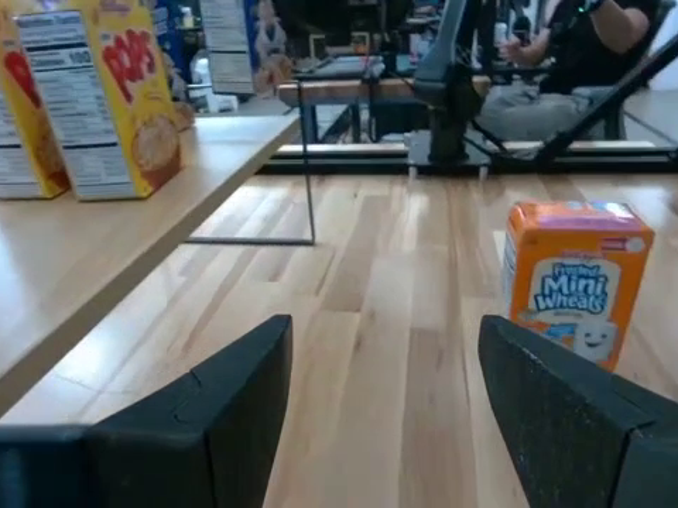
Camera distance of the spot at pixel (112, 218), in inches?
10.1 in or so.
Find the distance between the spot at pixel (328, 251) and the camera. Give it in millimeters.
The spot at pixel (328, 251) sits about 523 mm away.
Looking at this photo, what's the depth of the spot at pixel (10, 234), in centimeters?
Looks like 24.6 cm.
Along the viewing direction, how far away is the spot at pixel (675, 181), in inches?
25.1 in or so.
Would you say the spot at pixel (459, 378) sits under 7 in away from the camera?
no
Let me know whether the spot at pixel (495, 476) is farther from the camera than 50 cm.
no
